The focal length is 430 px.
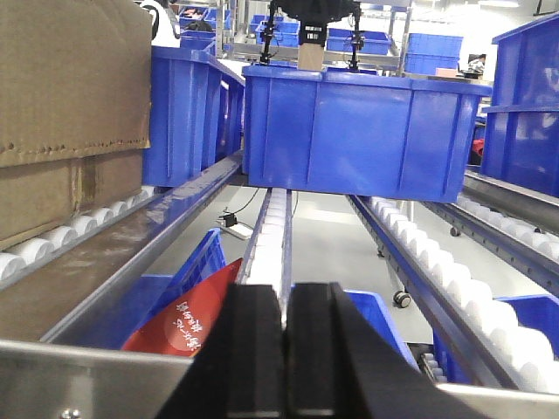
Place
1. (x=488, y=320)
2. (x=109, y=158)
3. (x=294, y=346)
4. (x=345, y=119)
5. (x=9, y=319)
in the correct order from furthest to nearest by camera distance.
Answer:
(x=345, y=119) → (x=109, y=158) → (x=488, y=320) → (x=9, y=319) → (x=294, y=346)

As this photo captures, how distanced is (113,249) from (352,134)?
1.381 feet

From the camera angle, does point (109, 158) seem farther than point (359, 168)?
No

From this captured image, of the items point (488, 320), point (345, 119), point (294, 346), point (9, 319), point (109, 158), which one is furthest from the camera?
point (345, 119)

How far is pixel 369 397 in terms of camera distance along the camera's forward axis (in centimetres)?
6.7

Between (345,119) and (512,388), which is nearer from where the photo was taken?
(512,388)

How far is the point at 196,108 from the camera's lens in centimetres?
55.8

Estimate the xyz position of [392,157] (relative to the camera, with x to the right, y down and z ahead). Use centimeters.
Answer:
(16.6, -5.5, 62.9)

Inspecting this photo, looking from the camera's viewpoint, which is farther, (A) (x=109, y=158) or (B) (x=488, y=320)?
(A) (x=109, y=158)

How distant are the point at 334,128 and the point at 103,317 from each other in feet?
1.482

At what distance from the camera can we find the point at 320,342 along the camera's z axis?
8.8 centimetres

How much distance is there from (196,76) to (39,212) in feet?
0.875

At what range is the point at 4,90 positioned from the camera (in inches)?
11.04

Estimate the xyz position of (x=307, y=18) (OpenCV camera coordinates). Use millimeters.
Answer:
(92, -578, 1415)

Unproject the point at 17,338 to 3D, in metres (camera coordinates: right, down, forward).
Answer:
(-0.124, 0.068, 0.206)

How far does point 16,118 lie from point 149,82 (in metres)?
0.236

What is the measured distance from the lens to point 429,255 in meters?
0.381

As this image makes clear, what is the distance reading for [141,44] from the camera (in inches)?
18.82

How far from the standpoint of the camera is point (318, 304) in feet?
0.330

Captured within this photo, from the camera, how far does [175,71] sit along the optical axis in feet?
1.701

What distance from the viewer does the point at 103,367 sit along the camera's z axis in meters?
0.158

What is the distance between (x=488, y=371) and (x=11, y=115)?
0.334 meters

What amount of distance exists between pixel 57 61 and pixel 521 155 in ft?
2.666
